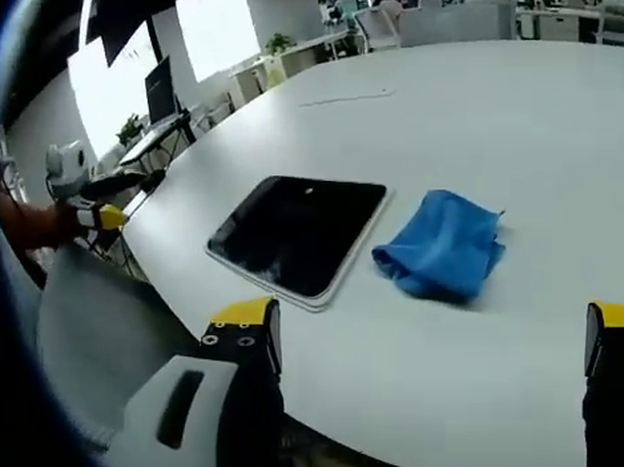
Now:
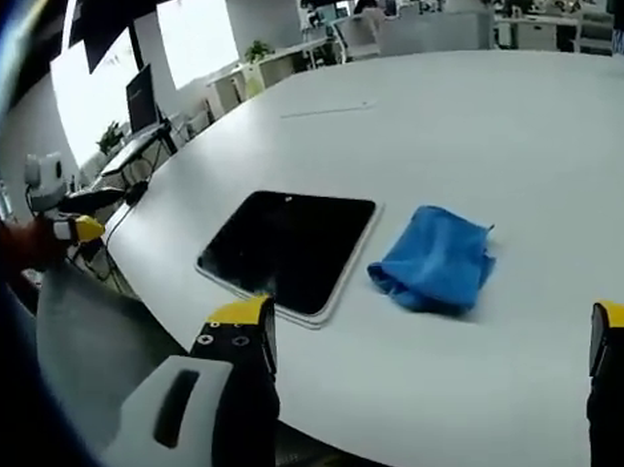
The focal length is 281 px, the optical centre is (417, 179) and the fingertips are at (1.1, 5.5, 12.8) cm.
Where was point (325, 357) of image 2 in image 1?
[323, 341]
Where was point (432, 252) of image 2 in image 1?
[439, 237]
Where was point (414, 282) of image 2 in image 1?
[418, 267]
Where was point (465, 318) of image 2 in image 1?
[469, 307]
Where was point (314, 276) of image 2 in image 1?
[319, 259]
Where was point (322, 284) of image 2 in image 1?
[326, 266]
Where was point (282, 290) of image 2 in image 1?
[286, 273]
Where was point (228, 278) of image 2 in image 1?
[235, 261]
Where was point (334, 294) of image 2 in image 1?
[337, 277]
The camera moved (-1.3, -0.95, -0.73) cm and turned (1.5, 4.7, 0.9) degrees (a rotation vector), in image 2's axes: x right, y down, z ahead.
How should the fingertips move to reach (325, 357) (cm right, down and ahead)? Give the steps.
Match in image 1: (323, 341)
Lens distortion: too large to triangulate
Estimated depth ≈ 18.7 cm
Right of the camera ≈ -7.5 cm
Down from the camera ≈ 14.5 cm
Offset = (right, down, depth) − fingertips = (-7.5, 14.5, 18.7) − (1.1, 5.5, 12.8) = (-8.6, 9.0, 5.9) cm
Is that point where the fingertips would close? no
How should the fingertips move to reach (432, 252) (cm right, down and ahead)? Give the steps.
Match in image 1: (439, 237)
Lens distortion: small
With the camera's turn undone = (439, 237) rotated by (-1.5, -4.7, -0.9) degrees = (417, 244)
Disparity in x = 417 − 432 = -15 px
Pixels from centre = 417 − 417 = 0 px
Depth = (focal length × move right − pixels from centre × move ahead) / disparity = (281 × (-1.3) − 0 × (-0.73)) / (-15) = (-365.3 − 0) / (-15) = -365.3 / (-15) = 24.4 cm
Right of the camera = (x − centre x) × depth / focal length = (432 − 417) × 24.4 / 281 = 1.3 cm
Down from the camera = (y − centre y) × depth / focal length = (252 − 179) × 24.4 / 281 = 6.3 cm
Offset = (right, down, depth) − fingertips = (1.3, 6.3, 24.4) − (1.1, 5.5, 12.8) = (0.2, 0.8, 11.6) cm
Is that point where the fingertips would close? no
